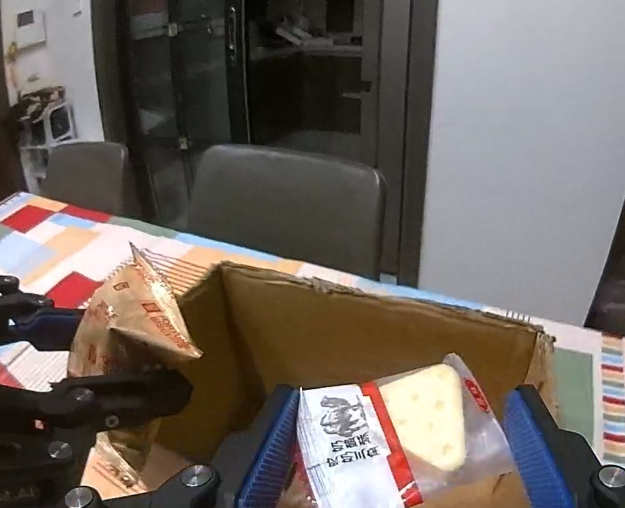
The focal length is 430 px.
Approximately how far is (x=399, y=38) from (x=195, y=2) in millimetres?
856

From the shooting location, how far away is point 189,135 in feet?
5.906

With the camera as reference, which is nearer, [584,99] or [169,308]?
[169,308]

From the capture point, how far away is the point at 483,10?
0.930 m

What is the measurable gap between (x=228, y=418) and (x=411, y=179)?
1087 millimetres

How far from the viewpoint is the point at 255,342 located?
0.335 m

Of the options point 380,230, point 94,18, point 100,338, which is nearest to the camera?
point 100,338

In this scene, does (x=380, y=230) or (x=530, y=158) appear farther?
(x=530, y=158)

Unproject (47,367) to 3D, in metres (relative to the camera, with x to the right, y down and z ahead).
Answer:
(-0.333, 0.128, 0.440)

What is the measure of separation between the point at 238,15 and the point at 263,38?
2.172 metres

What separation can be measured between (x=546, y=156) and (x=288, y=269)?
0.866m

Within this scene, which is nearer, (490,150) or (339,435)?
(339,435)

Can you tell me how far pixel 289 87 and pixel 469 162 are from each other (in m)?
2.620

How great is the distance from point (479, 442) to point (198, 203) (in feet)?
2.299

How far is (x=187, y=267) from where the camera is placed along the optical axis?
600 millimetres

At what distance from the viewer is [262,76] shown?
3.099 m

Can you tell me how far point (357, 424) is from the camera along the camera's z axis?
107 mm

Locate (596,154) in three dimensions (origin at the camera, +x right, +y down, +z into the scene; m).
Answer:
(0.751, -0.286, 0.953)

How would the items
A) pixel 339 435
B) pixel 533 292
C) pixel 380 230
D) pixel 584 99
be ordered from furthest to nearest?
pixel 533 292 → pixel 584 99 → pixel 380 230 → pixel 339 435

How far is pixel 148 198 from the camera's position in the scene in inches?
83.39

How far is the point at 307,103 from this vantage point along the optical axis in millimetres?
3495

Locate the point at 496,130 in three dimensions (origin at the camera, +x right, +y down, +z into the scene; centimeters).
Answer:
(49.7, -35.0, 107.6)

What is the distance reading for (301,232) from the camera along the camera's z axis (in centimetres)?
64.4
